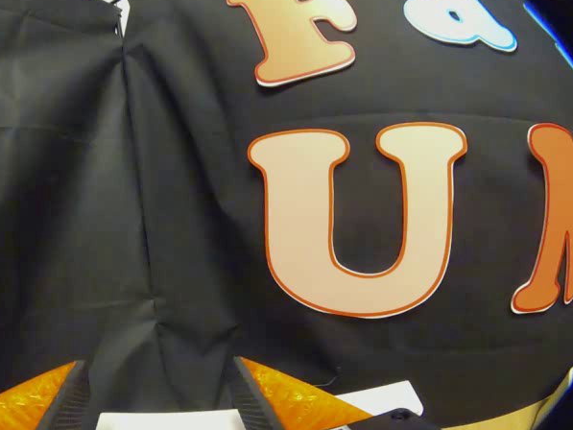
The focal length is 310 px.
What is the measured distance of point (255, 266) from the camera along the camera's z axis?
0.546 metres

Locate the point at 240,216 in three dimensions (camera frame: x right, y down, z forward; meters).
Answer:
(-0.083, 0.003, 0.551)

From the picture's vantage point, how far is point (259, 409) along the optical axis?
102 millimetres

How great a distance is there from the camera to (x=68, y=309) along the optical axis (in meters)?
0.438

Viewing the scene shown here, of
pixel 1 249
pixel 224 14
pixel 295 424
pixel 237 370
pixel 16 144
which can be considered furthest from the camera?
pixel 224 14

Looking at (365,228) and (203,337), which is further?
(203,337)

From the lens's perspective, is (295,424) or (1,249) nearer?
(295,424)

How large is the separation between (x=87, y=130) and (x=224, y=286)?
48.5cm

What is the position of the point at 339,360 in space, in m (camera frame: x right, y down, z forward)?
(0.116, 0.275, 0.485)

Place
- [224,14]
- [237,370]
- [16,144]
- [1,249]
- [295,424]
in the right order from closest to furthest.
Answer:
1. [295,424]
2. [237,370]
3. [1,249]
4. [16,144]
5. [224,14]

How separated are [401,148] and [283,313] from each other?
0.367 m

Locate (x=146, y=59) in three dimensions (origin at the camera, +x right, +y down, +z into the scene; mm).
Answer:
(-319, -473, 653)

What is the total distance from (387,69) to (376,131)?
4.91 inches

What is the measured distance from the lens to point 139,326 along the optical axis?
1.839 feet

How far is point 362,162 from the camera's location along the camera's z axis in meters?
0.453

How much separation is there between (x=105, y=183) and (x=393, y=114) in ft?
1.850

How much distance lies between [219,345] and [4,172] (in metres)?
0.599

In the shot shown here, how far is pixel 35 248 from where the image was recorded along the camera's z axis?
0.395 meters

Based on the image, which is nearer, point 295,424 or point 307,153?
point 295,424

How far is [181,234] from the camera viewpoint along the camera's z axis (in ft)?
1.999

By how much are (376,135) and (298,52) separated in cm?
22.1

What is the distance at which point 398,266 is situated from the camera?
17.06 inches

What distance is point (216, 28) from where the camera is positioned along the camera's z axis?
1.845 ft
